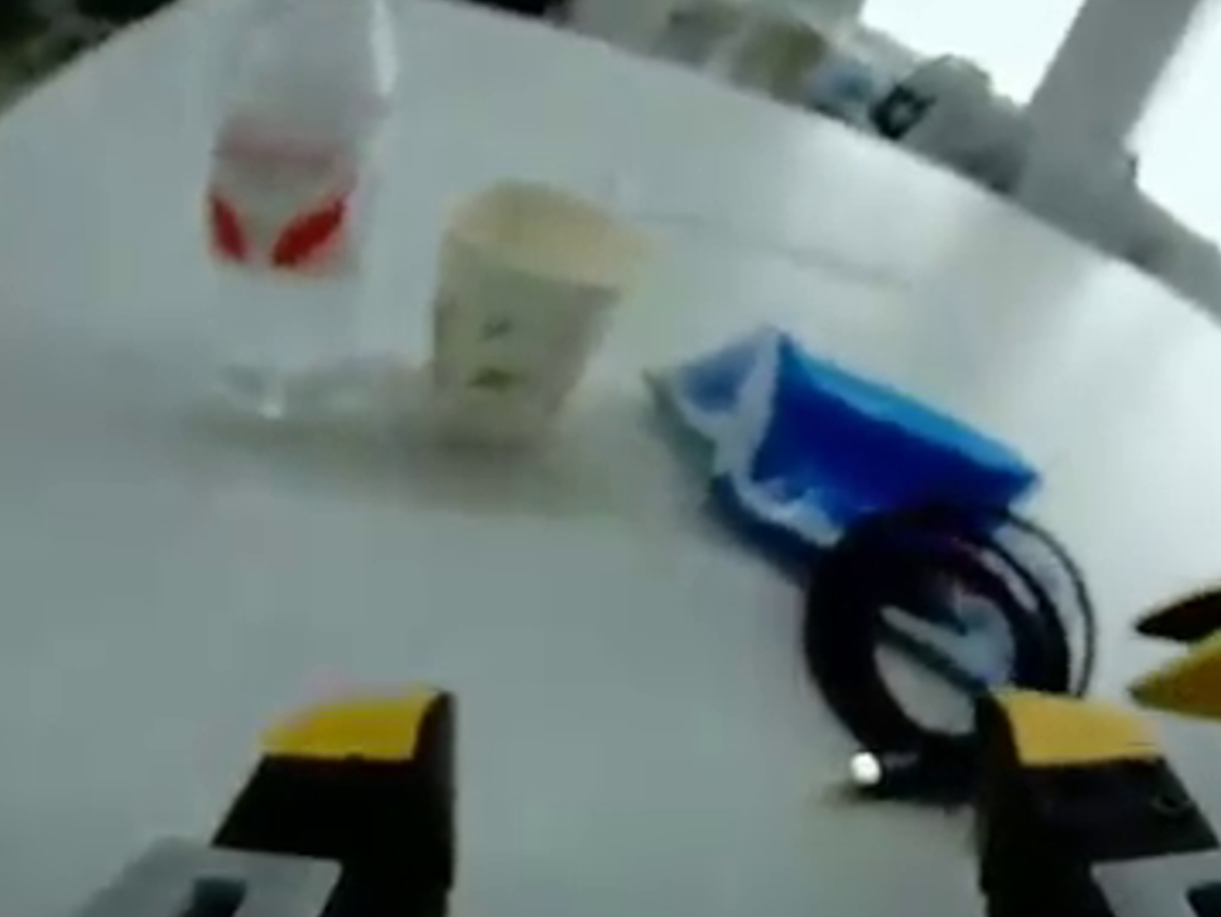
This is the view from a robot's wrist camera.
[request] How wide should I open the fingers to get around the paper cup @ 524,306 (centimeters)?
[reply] It measures about 5.8cm.
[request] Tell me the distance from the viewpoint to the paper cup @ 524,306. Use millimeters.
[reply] The camera is 213mm from the paper cup @ 524,306.
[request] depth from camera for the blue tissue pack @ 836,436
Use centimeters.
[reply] Roughly 28.6cm from the viewpoint.
